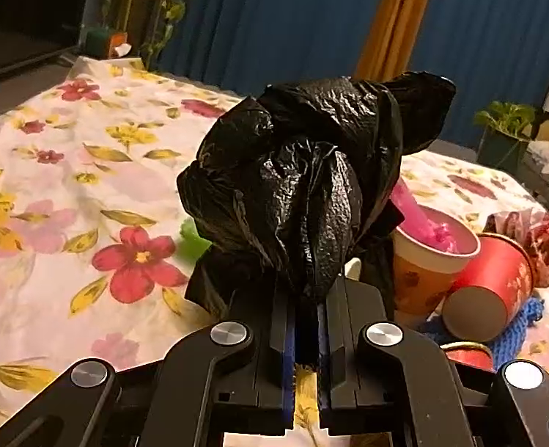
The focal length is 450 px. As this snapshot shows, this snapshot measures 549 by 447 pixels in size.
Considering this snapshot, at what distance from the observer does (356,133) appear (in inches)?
4.62

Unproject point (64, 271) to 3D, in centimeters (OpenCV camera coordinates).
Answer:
(-14.5, 3.9, 28.6)

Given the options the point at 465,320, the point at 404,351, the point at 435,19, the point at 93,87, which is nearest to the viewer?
the point at 404,351

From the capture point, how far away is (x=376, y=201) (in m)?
0.12

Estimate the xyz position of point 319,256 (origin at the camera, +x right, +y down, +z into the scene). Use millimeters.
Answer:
(10, 7, 99)

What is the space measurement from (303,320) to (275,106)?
57 millimetres

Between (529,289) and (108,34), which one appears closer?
(529,289)

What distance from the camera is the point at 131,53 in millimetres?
2209

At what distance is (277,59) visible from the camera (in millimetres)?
3247

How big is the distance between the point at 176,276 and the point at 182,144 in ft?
0.80

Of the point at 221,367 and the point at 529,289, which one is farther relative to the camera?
the point at 529,289

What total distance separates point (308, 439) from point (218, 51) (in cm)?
337.2

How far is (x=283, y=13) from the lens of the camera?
3.08 m

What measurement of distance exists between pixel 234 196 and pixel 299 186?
1.7cm

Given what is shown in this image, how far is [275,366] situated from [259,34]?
134.14 inches

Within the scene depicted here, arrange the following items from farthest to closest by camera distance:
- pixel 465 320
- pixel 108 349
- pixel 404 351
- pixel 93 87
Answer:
pixel 93 87
pixel 465 320
pixel 108 349
pixel 404 351

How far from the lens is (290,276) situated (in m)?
0.10

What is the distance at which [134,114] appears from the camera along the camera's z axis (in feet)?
1.84

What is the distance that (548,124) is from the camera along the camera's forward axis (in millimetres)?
2641

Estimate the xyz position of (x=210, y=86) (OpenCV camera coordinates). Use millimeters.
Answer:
(-514, -1067, 3386)

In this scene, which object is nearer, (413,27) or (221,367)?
(221,367)

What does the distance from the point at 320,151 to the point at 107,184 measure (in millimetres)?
328

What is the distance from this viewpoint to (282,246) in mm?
100
